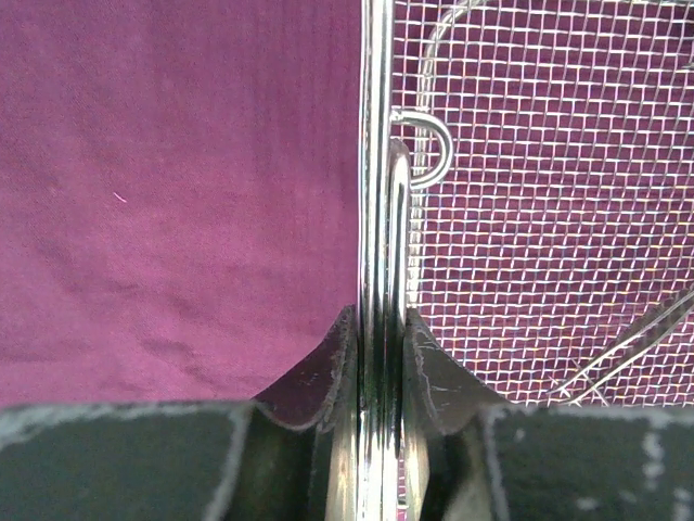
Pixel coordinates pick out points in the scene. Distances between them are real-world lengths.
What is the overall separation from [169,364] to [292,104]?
122mm

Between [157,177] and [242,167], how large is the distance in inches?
1.20

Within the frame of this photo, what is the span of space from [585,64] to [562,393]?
141mm

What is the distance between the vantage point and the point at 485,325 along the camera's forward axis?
0.191 meters

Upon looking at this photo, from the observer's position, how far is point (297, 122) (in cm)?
16.6

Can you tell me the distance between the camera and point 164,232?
0.182 meters

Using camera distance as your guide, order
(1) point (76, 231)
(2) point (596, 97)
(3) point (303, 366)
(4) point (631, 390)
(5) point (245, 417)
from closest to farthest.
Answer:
(5) point (245, 417) < (3) point (303, 366) < (2) point (596, 97) < (1) point (76, 231) < (4) point (631, 390)

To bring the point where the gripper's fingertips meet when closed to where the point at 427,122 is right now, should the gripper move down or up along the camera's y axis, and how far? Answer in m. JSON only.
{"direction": "up", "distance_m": 0.066}

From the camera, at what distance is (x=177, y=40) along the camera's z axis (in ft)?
0.511

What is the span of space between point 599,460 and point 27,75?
0.631 ft

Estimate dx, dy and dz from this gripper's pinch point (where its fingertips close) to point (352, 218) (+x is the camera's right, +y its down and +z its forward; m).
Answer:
(-0.009, -0.034, 0.031)

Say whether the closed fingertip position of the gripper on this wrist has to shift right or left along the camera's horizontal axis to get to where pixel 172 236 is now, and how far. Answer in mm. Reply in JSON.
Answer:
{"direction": "left", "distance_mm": 77}

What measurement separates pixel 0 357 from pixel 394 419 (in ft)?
0.582

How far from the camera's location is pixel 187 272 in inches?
7.45

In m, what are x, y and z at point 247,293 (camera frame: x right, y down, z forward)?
(-0.040, 0.013, 0.193)

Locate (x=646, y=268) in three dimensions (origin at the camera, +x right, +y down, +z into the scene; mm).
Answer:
(124, 3, 182)

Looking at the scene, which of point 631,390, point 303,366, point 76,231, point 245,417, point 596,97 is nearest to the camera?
point 245,417

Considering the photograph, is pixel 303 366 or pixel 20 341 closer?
pixel 303 366

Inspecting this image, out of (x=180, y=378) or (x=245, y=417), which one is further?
(x=180, y=378)

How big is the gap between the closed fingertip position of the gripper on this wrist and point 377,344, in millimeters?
32

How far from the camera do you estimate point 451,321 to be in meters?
0.191

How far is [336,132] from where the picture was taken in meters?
0.167

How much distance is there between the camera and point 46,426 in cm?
3.5

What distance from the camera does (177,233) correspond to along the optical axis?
7.19 inches

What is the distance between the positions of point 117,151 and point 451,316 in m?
0.139

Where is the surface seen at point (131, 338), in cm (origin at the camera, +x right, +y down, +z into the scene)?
(-8.9, 3.2, 20.1)

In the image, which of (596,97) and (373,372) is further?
(596,97)
